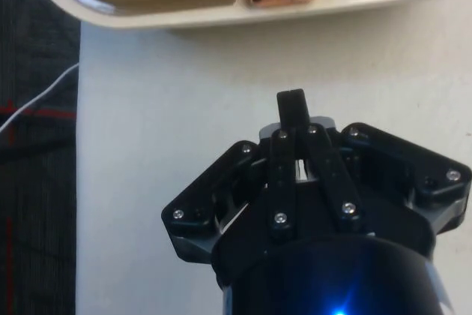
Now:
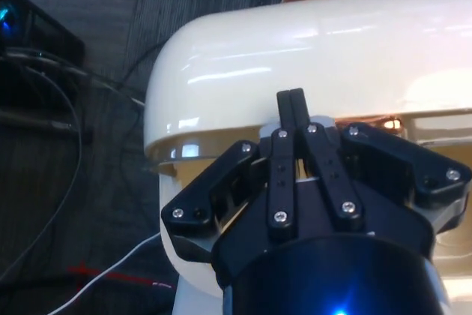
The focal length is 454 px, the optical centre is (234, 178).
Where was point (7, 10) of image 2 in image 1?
out of view
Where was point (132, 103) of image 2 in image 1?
out of view
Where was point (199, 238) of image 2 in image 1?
moved
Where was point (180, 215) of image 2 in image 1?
moved
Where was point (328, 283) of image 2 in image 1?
on the gripper
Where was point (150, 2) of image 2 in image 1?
out of view
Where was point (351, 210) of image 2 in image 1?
moved
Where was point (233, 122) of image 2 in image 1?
out of view
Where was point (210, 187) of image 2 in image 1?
moved
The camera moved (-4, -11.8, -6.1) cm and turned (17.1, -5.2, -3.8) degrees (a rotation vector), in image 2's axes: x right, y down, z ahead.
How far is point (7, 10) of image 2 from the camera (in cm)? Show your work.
In image 1: out of view, so can't triangulate
Depth by eye ≈ 116.3 cm
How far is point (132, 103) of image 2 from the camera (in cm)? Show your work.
In image 1: out of view, so can't triangulate
Depth by eye ≈ 143.9 cm
